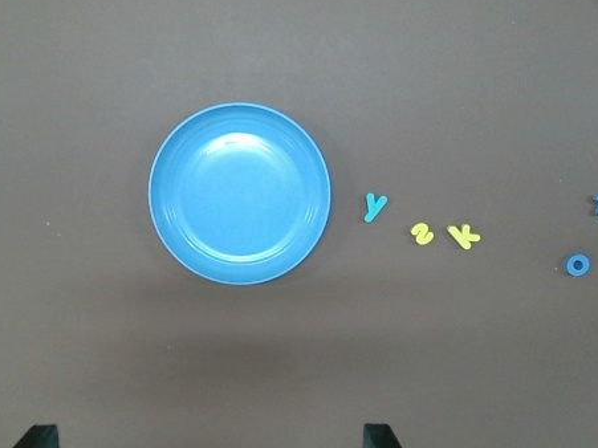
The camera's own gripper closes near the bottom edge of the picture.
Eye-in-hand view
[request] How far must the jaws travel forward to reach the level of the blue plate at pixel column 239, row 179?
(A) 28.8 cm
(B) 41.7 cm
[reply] B
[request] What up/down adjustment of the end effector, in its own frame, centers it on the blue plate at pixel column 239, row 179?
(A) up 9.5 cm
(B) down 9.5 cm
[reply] A
